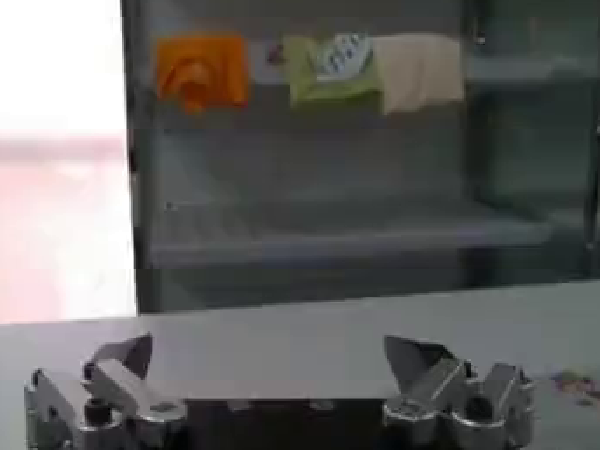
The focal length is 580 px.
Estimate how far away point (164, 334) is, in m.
0.599
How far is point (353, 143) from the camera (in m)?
1.594
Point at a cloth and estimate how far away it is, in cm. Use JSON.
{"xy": [417, 60], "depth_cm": 120.1}
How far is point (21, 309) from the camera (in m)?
1.789
